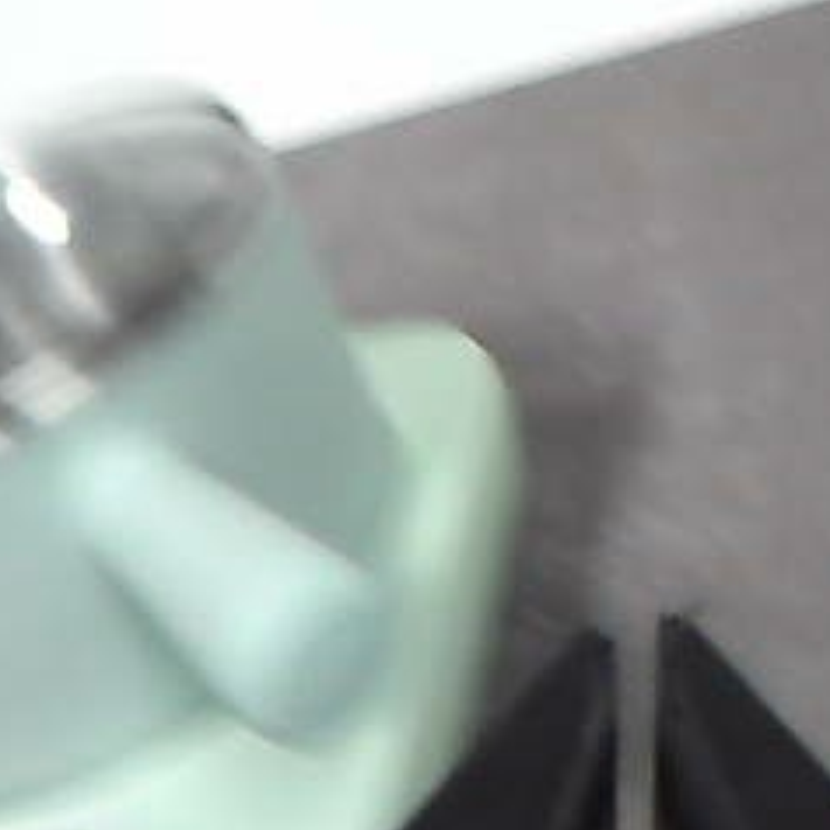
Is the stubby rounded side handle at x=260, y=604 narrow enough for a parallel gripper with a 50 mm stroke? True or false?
true
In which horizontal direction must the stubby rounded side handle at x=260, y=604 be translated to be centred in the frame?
right
